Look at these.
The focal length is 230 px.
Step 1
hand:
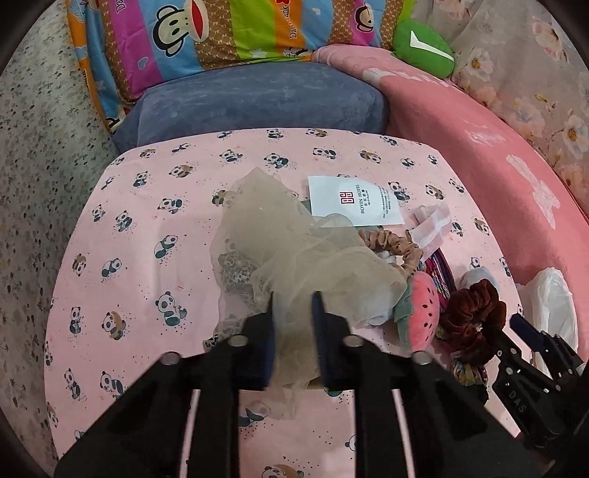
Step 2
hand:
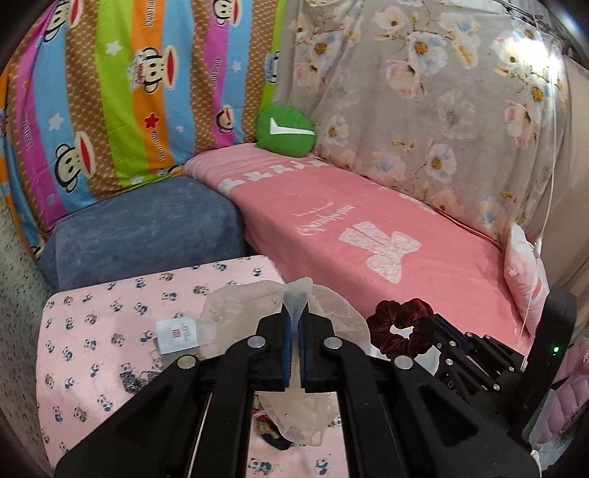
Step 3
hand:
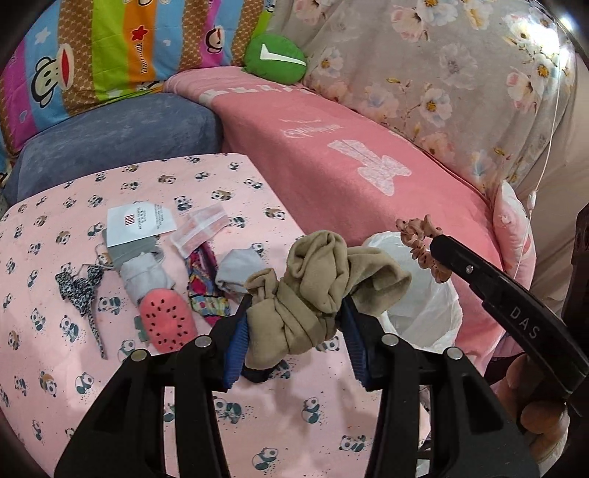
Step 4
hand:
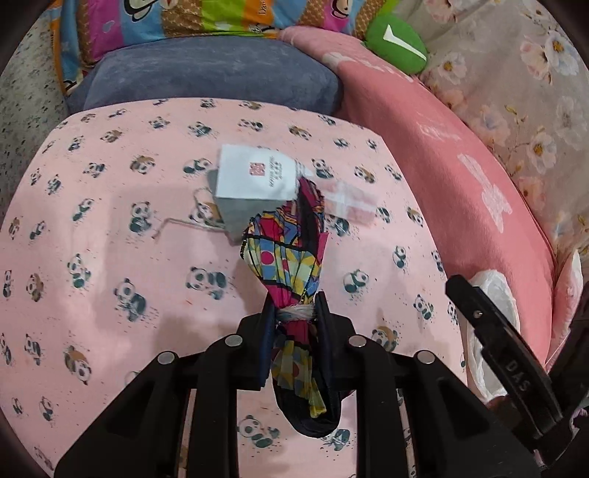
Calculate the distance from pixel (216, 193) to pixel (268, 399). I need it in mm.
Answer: 199 millimetres
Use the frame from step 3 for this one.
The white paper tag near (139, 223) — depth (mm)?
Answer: 272 millimetres
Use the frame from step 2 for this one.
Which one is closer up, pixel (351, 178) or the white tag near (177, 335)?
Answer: The white tag near (177, 335)
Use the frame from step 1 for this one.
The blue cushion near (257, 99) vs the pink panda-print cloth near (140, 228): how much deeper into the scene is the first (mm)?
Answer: 217 millimetres
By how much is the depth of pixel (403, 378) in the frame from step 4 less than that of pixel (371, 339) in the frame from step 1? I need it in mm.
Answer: 122 millimetres
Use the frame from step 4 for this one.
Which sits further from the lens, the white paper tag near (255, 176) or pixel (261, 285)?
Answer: The white paper tag near (255, 176)
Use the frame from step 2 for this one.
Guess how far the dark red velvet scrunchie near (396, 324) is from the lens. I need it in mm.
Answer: 211 millimetres
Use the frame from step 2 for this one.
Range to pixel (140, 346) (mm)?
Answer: 326 millimetres
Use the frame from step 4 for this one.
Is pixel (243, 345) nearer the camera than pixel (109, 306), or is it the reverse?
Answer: Pixel (243, 345)
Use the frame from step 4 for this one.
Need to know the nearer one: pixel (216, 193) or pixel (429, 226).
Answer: Pixel (216, 193)
